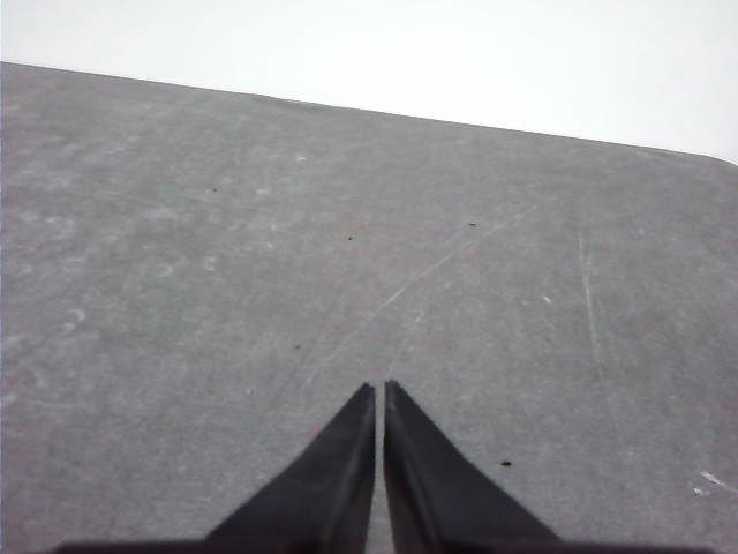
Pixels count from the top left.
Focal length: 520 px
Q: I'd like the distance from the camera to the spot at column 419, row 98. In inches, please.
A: Roughly 26.8 in.
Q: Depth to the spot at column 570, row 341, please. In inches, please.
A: 13.1 in, roughly.
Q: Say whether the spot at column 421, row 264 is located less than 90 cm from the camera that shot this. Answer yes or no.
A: Yes.
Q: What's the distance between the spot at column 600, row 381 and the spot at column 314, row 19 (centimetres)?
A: Approximately 54.4 cm.
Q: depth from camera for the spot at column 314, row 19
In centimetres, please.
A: Somewhere near 64.0 cm.
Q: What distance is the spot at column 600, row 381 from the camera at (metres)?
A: 0.304 m or so.
